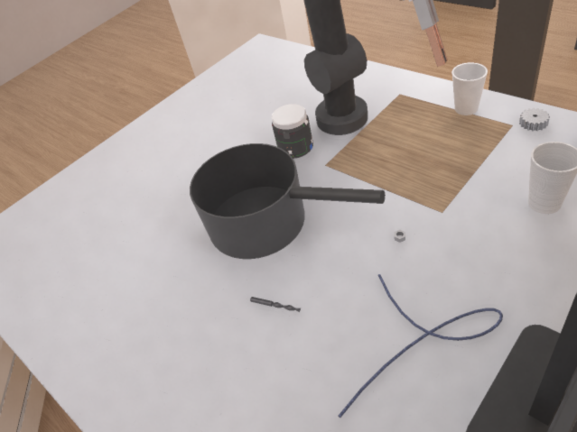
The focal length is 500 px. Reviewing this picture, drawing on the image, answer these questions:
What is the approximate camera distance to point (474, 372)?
0.712 meters

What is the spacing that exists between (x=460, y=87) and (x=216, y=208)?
0.569 m

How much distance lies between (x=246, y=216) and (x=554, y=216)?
534mm

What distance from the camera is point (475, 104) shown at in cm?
108.4

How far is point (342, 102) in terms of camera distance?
1101 mm

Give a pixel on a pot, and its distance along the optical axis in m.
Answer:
[253,190], 1.056 m

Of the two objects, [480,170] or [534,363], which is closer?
[534,363]

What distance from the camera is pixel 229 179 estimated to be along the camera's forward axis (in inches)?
40.46

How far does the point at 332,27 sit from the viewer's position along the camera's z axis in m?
0.992

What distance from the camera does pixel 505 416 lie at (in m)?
0.655

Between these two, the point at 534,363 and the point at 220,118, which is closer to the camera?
the point at 534,363

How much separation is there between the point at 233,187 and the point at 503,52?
1.700 metres

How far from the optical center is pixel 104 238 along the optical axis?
104.2 cm

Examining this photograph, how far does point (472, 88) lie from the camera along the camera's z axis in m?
1.049

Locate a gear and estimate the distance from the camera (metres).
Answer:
(534, 119), 1.031 metres

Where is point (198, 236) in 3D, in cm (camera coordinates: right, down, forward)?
(-17.9, 4.1, 99.7)

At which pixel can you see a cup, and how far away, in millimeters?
(468,88), 1050 millimeters

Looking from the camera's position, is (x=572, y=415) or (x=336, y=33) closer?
(x=572, y=415)

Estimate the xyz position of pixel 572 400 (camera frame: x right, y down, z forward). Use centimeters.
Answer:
(14.9, 9.7, 26.5)

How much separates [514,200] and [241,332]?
54.2 cm
